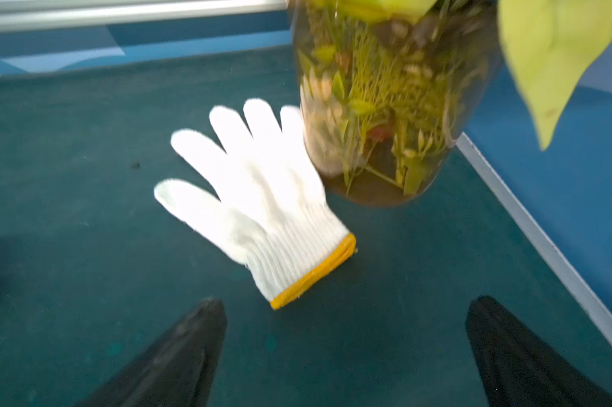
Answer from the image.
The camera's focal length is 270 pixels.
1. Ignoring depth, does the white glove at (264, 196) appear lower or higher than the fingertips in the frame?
higher
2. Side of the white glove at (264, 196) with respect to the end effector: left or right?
left
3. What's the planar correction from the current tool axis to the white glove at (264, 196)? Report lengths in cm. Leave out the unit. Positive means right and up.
(-7.4, -3.9)
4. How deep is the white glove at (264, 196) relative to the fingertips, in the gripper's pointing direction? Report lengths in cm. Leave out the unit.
14.8
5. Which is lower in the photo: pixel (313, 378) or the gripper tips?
pixel (313, 378)
